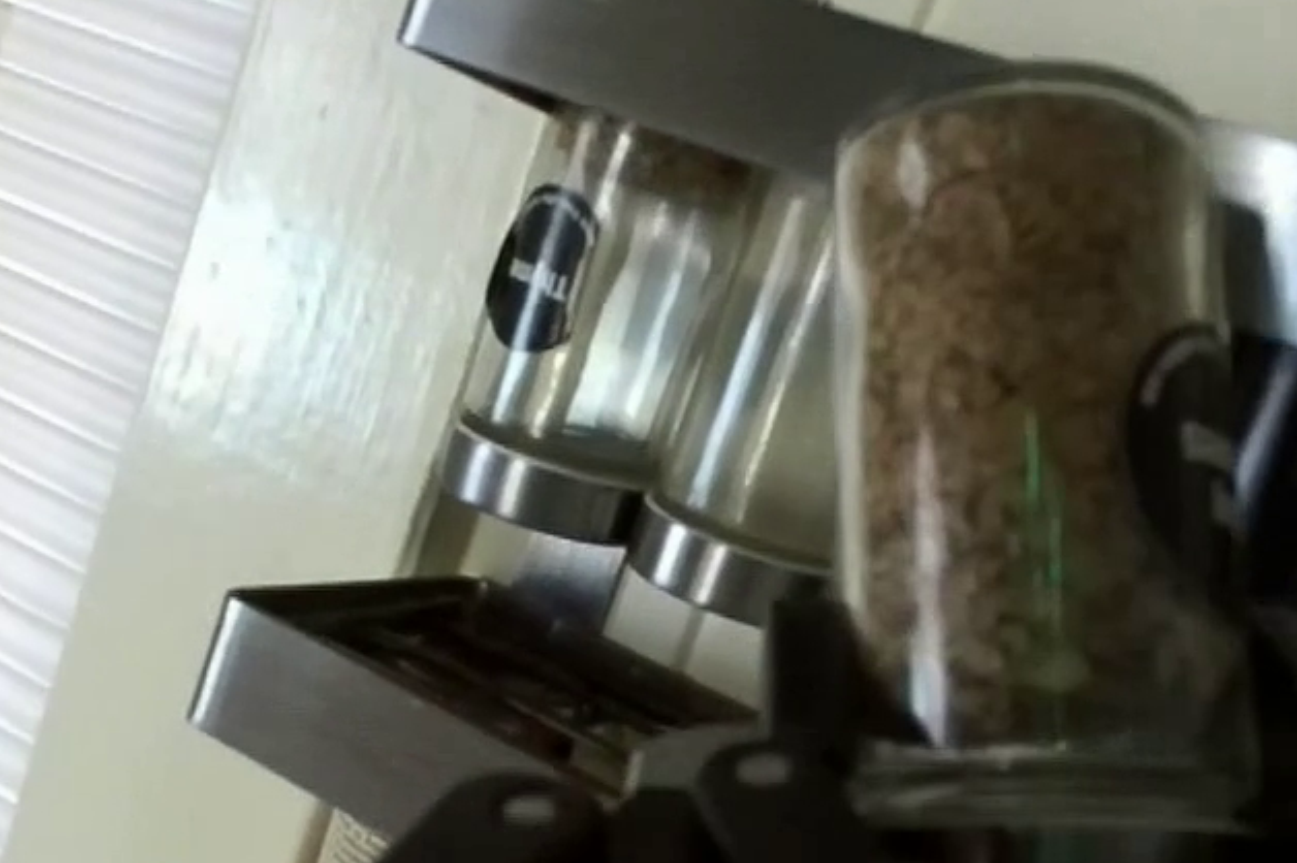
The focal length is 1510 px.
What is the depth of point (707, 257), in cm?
30.0
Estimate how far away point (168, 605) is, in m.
0.365
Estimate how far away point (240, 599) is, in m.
0.267
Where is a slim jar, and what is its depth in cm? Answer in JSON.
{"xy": [1033, 329], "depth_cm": 15.7}
